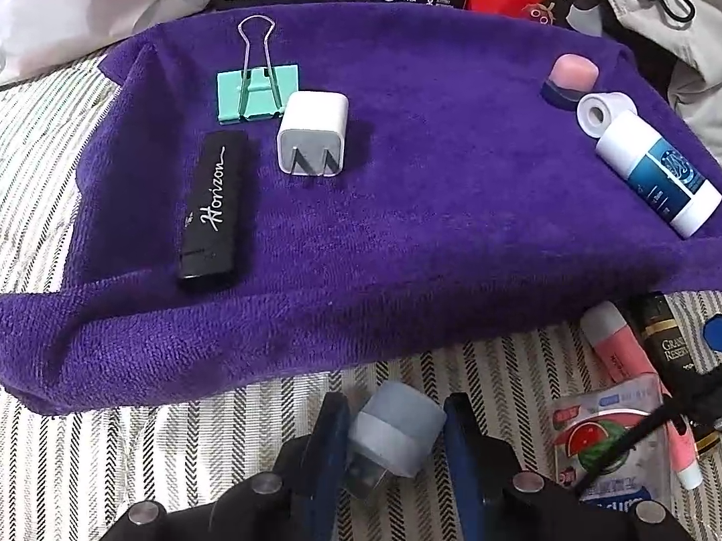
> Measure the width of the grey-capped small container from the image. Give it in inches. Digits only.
0.9
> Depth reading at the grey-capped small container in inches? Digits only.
4.1
